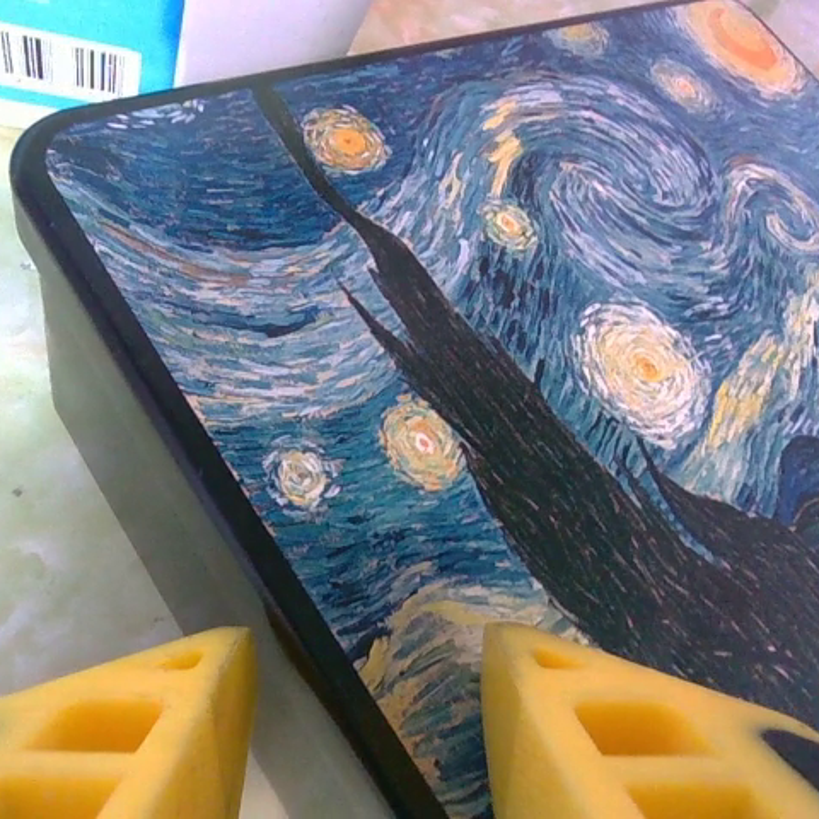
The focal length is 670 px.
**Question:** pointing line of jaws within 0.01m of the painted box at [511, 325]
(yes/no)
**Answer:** no

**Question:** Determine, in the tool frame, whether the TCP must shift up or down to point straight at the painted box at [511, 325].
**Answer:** up

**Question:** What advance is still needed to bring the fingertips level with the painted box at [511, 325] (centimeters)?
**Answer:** 4.8cm

